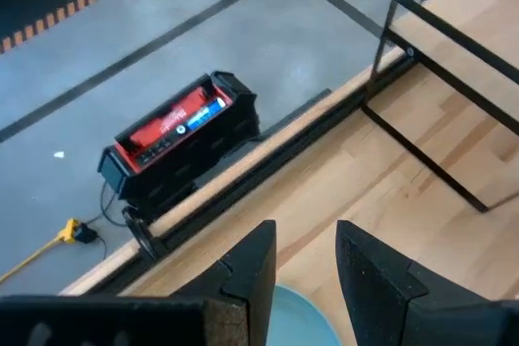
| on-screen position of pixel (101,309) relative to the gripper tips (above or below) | below |
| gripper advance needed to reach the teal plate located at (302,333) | 0.165 metres |
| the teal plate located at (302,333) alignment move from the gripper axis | right by 0.012 metres and down by 0.214 metres |
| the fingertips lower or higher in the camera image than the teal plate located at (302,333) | higher |
